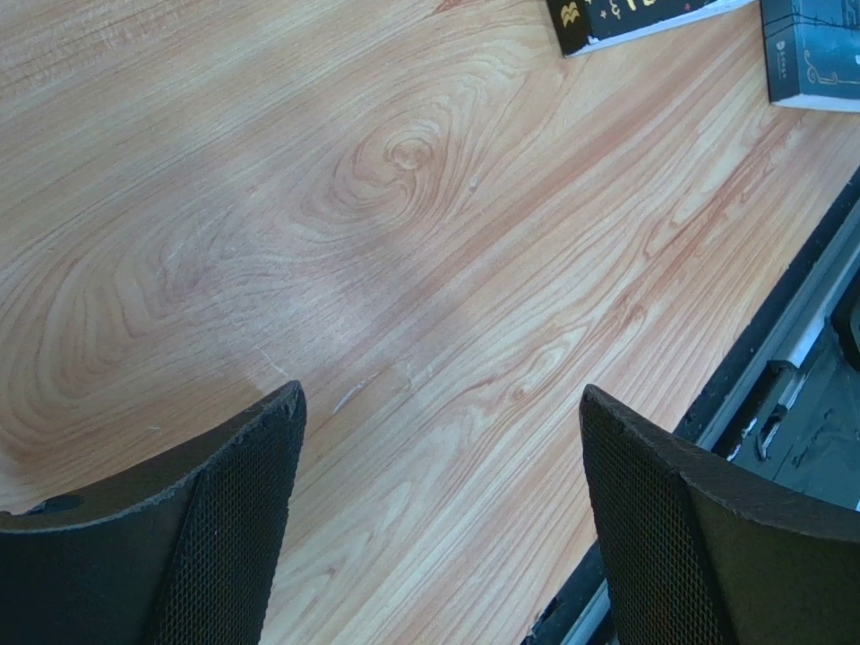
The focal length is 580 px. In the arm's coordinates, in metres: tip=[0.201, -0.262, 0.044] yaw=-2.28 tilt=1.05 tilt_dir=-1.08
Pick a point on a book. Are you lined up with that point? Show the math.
Book: pixel (847, 46)
Going straight down, the gripper lands at: (375, 394)
Error right in the picture: about 0.278 m
Error up in the picture: about 0.191 m
Picture right, in the arm's axes = (cos(yaw), sin(yaw)) = (cos(-2.28), sin(-2.28)) = (-0.651, -0.759)
Picture up, in the arm's axes = (-sin(yaw), cos(yaw)) = (0.759, -0.651)
Move = error right * picture right + error up * picture up = 0.278 * (-0.651, -0.759) + 0.191 * (0.759, -0.651) = (-0.036, -0.335) m
Target = tip + move = (0.201, -0.262) + (-0.036, -0.335) = (0.165, -0.597) m
Length of the move = sqrt((-0.036)^2 + (-0.335)^2) = 0.337 m
Lined up (within 0.02 m)? 0.337 >= 0.02, so no
